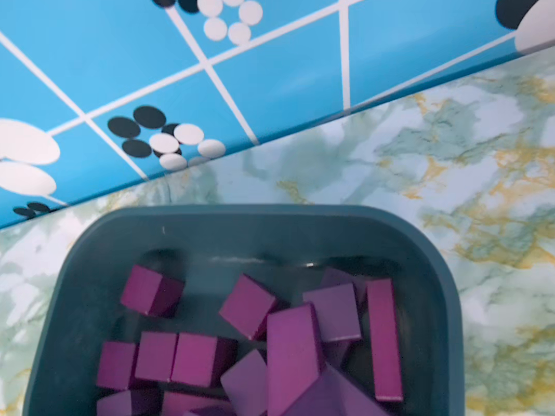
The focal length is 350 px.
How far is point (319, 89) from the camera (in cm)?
26.7
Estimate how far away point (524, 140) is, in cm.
22.0
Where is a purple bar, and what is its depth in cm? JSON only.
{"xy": [378, 289], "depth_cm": 19.4}
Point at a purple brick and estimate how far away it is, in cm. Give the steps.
Position in the image: (250, 302)
Opposite edges: (236, 329), (263, 287)
Size in pixels = √((263 - 236)² + (329 - 287)²) = 50 px
Actual size ≈ 2.9 cm
Distance from the camera = focal length × actual size / size in pixels = 350 × 2.9 / 50 = 20.3 cm
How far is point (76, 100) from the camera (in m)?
0.257
